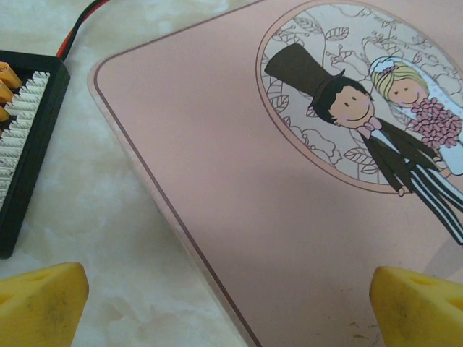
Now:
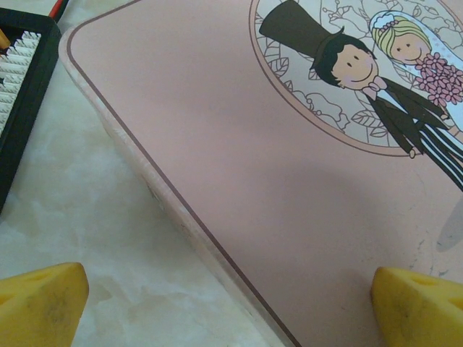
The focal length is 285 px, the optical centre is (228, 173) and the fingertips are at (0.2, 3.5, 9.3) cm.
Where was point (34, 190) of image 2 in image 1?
[46, 218]
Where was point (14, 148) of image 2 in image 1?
[27, 178]
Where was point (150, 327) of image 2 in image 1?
[160, 345]
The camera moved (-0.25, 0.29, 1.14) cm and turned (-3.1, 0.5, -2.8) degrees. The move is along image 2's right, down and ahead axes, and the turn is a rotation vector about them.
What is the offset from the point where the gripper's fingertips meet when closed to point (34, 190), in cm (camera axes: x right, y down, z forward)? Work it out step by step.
In image 1: (46, 218)
Lens distortion: small
Without the rotation = (46, 218) rotated by (3.1, -0.5, 2.8) degrees = (42, 194)
Parallax in x = 42 − 34 = 8 px, too small to triangulate
Depth ≈ 17.0 cm
Right of the camera = (x − centre x) × depth ÷ focal length = (34 − 228) × 17.0 ÷ 285 = -11.6 cm
Down from the camera = (y − centre y) × depth ÷ focal length = (190 − 173) × 17.0 ÷ 285 = 1.0 cm
Offset = (right, down, depth) − fingertips = (-11.6, 1.0, 17.0) − (0.2, 3.5, 9.3) = (-11.8, -2.5, 7.7) cm
Between the fingers? no
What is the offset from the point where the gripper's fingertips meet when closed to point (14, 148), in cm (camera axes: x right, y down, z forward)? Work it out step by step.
In image 1: (27, 178)
Lens distortion: small
Without the rotation = (27, 178) rotated by (3.1, -0.5, 2.8) degrees = (23, 153)
Parallax in x = 23 − 14 = 9 px, too small to triangulate
Depth ≈ 16.5 cm
Right of the camera ≈ -12.6 cm
Down from the camera ≈ -1.5 cm
Offset = (right, down, depth) − fingertips = (-12.6, -1.5, 16.5) − (0.2, 3.5, 9.3) = (-12.8, -5.0, 7.2) cm
Between the fingers? no
